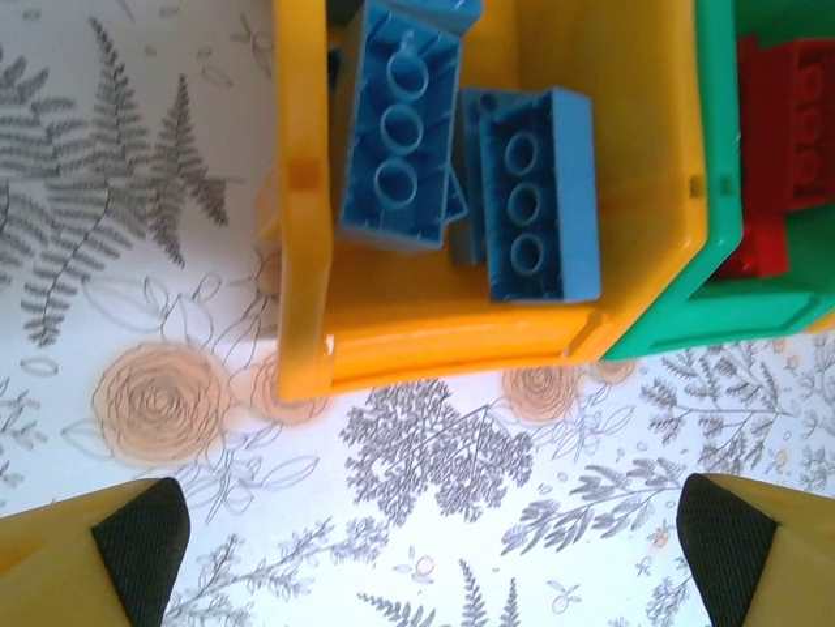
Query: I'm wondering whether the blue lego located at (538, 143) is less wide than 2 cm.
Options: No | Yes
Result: No
